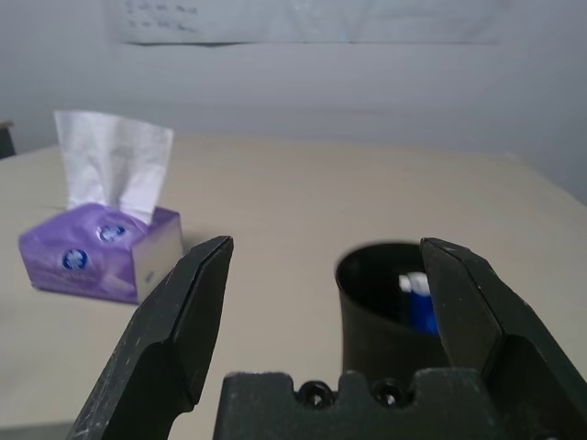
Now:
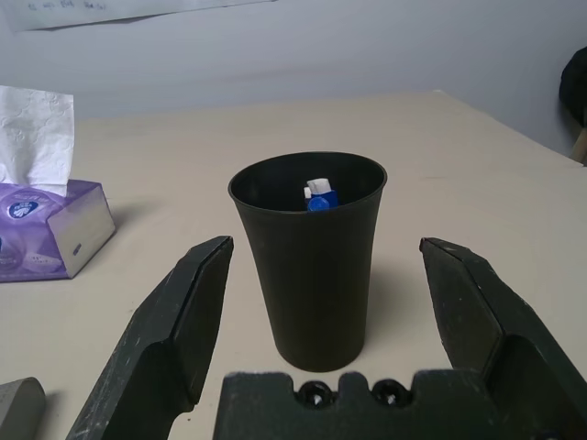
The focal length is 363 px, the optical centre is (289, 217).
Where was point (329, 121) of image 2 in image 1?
[397, 172]
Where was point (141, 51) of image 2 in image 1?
[221, 74]
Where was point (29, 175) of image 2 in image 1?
[121, 199]
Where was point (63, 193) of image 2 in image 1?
[147, 221]
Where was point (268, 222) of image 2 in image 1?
[376, 328]
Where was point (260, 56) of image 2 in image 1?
[332, 92]
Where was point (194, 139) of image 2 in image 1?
[262, 170]
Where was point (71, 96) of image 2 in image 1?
[170, 130]
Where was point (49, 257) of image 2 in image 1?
[125, 282]
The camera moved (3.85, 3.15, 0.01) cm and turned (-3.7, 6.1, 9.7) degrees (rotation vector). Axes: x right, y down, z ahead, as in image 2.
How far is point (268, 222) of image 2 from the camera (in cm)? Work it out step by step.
In image 1: (376, 328)
Lens distortion: small
Without the rotation = (376, 328) rotated by (3.7, -6.1, -9.7) degrees = (350, 288)
Disparity in x = 350 - 268 = 82 px
Pixels from centre = 350 - 289 = 61 px
Depth = (focal length × move right - pixels from centre × move ahead) / disparity = (363 × 3.85 - 61 × 0.01) / 82 = (1397.55 - 0.61) / 82 = 1396.94 / 82 = 17.0 cm
